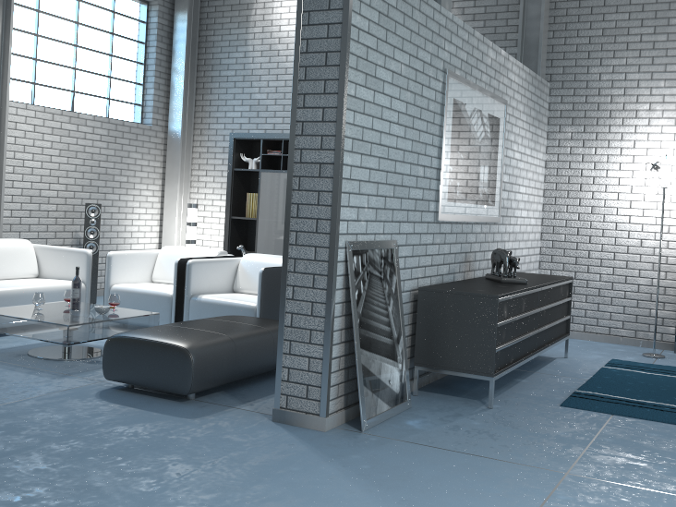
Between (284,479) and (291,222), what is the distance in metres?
1.39

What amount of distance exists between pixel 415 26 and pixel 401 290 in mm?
1596

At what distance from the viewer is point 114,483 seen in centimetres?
330

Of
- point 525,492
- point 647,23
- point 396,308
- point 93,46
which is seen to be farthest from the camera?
point 93,46

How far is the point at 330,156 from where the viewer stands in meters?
4.19

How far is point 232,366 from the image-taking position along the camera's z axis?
16.1 feet

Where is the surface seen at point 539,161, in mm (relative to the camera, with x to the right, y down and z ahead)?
(1958, -898, 7940)

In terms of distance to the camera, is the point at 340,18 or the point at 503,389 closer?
the point at 340,18

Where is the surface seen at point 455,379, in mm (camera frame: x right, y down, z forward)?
(822, 875, 5774)

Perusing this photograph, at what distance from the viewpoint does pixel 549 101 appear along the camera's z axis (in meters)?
8.12

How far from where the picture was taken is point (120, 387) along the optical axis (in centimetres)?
493

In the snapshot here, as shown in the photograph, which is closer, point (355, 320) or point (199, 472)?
point (199, 472)

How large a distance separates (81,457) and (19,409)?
2.95 ft

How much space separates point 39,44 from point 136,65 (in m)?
1.49

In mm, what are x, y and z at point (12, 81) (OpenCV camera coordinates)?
(-3269, -1724, 8121)

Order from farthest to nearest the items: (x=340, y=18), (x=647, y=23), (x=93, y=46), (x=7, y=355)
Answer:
(x=93, y=46) > (x=647, y=23) > (x=7, y=355) > (x=340, y=18)

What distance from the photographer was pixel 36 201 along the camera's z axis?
8.29 meters

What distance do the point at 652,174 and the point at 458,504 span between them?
4.79 meters

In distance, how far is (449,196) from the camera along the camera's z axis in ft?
18.5

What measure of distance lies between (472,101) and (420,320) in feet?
5.86

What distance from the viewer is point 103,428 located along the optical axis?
4.06 meters

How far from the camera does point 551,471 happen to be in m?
3.81

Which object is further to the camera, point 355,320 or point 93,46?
point 93,46
